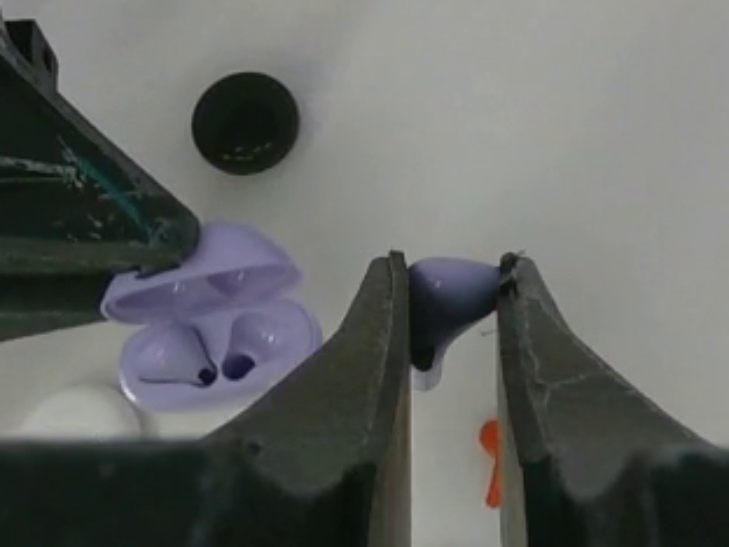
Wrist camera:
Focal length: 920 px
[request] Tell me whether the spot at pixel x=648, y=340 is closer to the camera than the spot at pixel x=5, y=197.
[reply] no
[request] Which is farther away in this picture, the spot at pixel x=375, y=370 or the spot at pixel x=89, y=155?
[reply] the spot at pixel x=89, y=155
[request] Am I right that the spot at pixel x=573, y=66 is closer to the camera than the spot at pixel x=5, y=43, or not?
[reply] no
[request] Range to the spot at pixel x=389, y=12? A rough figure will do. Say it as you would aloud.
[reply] seventeen inches
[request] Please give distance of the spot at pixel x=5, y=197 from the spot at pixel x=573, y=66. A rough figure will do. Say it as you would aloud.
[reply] eleven inches
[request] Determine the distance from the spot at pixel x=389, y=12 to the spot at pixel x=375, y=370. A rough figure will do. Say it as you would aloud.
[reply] fourteen inches
